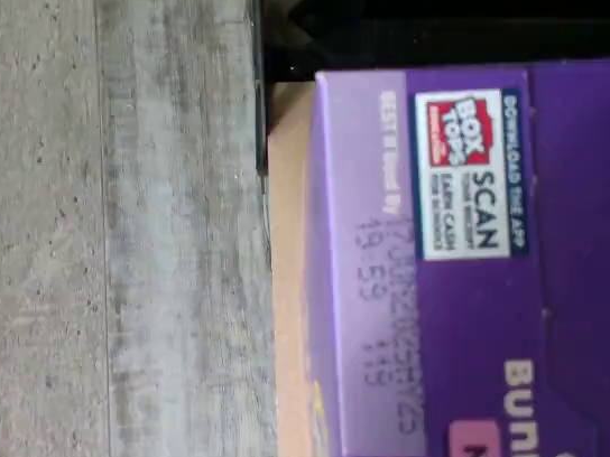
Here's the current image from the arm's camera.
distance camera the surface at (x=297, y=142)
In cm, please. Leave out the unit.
30.3
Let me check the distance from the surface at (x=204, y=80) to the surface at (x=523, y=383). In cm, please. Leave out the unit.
31.2
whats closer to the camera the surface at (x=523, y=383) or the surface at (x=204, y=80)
surface at (x=523, y=383)
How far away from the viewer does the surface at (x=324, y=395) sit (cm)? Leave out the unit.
11.7
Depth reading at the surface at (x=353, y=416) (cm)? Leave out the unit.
9.9
